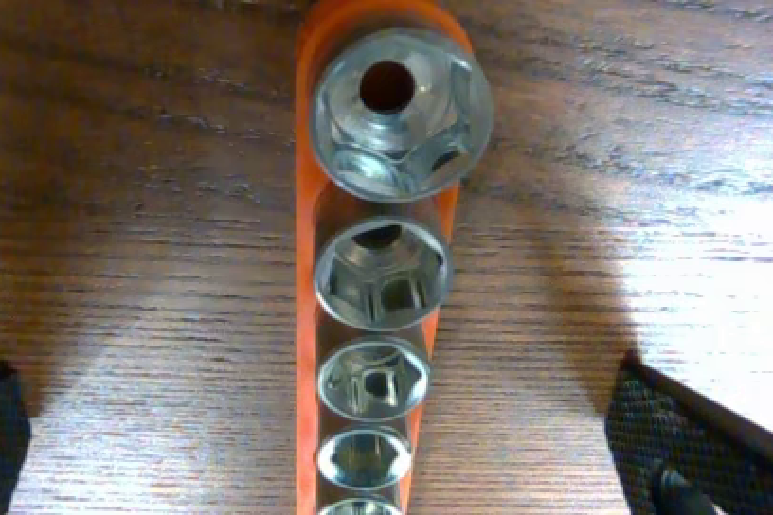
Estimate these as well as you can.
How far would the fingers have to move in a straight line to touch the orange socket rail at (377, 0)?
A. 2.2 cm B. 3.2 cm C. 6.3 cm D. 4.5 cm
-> C
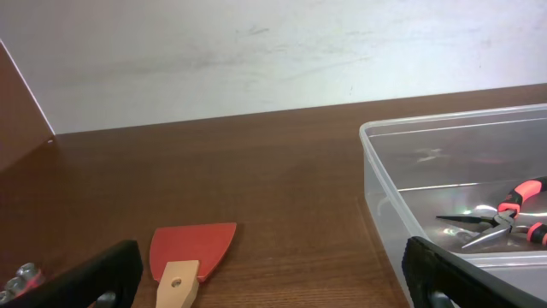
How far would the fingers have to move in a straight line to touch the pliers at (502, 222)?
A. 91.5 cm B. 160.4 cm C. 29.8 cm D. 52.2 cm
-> C
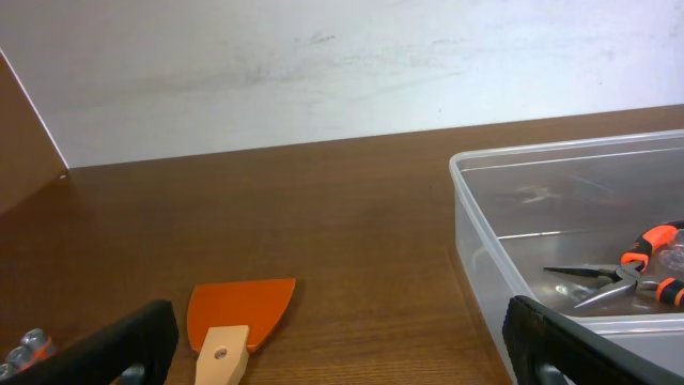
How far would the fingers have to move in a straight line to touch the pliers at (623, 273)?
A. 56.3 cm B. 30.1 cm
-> B
